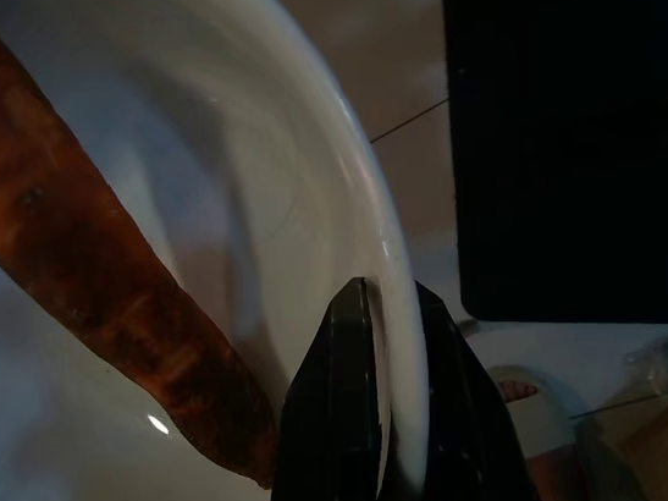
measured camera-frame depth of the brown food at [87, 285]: 95 millimetres
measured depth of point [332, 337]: 75 millimetres
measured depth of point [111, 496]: 143 millimetres
